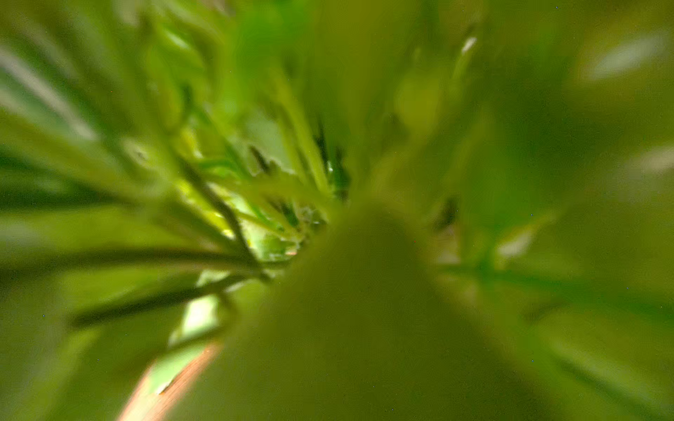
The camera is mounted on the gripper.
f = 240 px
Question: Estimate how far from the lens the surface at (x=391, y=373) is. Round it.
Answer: 6 cm

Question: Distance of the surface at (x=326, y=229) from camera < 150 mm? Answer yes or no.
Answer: yes

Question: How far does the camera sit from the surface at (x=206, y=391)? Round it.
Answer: 5 cm

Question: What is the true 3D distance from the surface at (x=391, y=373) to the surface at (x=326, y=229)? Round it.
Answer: 4 cm

